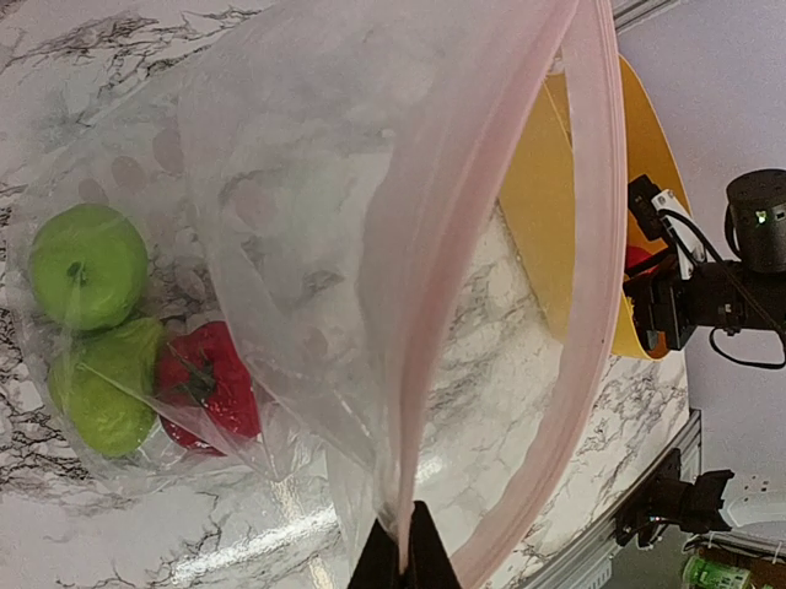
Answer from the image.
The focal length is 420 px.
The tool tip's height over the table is 21.4cm.
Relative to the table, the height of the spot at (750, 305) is 21.5cm.
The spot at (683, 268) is 15.7cm above the table.
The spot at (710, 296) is 17.8cm above the table.
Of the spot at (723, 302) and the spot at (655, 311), the spot at (655, 311) is lower.
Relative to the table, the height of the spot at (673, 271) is 15.1cm.
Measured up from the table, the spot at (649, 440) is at 0.0cm.
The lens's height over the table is 29.9cm.
